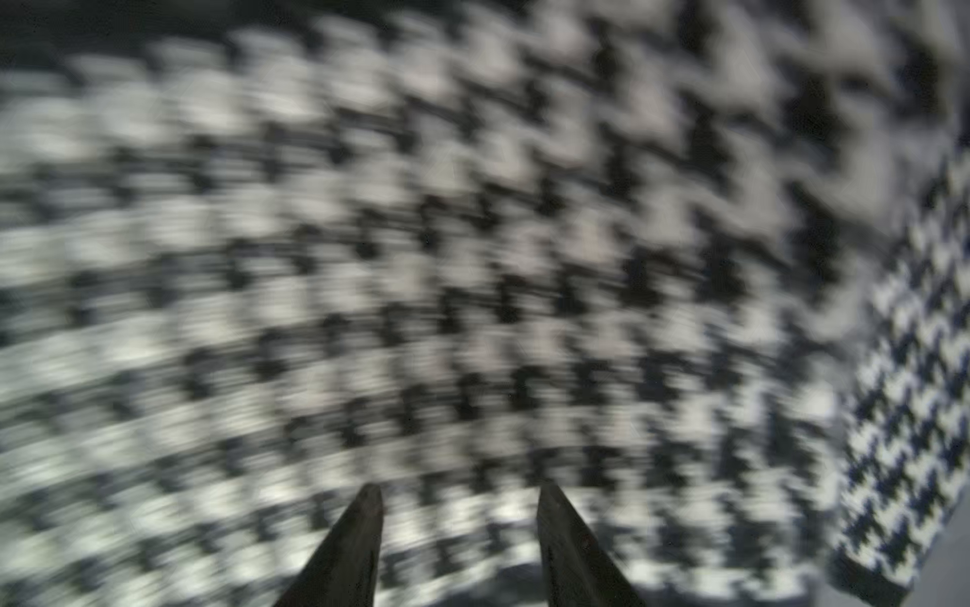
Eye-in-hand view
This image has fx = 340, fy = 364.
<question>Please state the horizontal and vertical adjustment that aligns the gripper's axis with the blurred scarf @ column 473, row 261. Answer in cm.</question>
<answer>Left by 0.1 cm and up by 4.9 cm.</answer>
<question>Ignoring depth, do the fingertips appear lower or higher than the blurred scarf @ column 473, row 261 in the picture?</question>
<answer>Lower.</answer>
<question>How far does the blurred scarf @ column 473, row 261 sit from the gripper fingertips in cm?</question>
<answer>6.6 cm.</answer>
